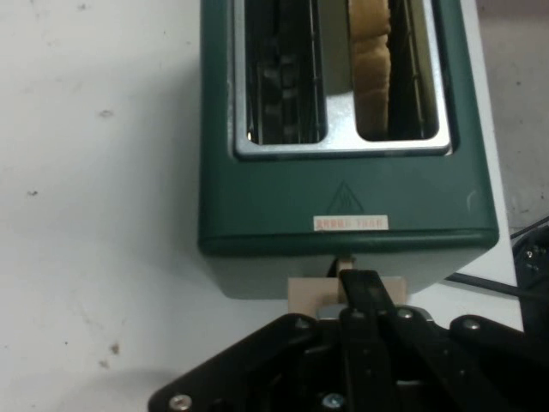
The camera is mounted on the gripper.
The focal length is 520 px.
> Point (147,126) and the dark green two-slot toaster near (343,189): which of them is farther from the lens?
The more distant is point (147,126).
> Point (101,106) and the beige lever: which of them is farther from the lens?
I think point (101,106).
